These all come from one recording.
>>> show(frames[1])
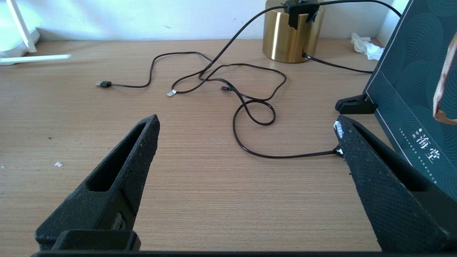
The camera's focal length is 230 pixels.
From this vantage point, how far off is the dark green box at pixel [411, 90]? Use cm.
About 29.3 centimeters.
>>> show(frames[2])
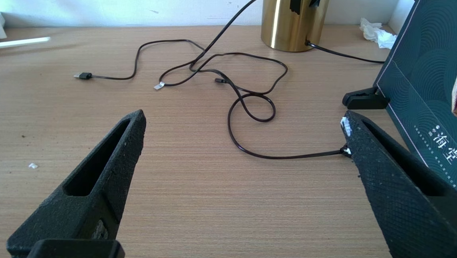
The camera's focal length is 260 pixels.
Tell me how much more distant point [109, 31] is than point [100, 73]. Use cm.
About 9.7 centimeters.
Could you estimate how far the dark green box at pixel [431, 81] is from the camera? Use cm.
About 28.9 centimeters.
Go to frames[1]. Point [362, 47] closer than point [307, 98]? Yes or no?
No.
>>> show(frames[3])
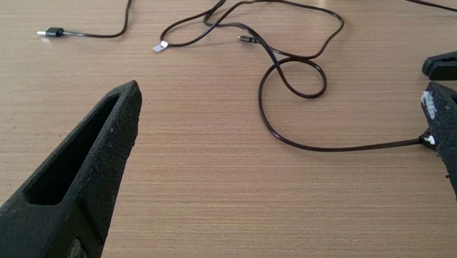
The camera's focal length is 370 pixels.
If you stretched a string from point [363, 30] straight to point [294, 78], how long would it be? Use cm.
About 11.8 centimeters.
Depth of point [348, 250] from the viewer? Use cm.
About 26.4 centimeters.
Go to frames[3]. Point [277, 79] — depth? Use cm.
About 37.7 centimeters.
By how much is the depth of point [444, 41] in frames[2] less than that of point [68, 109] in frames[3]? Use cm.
10.3 centimeters.
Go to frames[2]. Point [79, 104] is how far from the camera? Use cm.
About 39.3 centimeters.
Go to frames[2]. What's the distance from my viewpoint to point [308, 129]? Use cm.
About 35.4 centimeters.
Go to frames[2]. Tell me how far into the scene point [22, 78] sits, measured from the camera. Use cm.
About 43.8 centimeters.
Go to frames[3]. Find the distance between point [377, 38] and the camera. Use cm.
About 40.5 centimeters.
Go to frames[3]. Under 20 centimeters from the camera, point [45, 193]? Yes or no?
Yes.
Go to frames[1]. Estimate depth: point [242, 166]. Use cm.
About 31.2 centimeters.
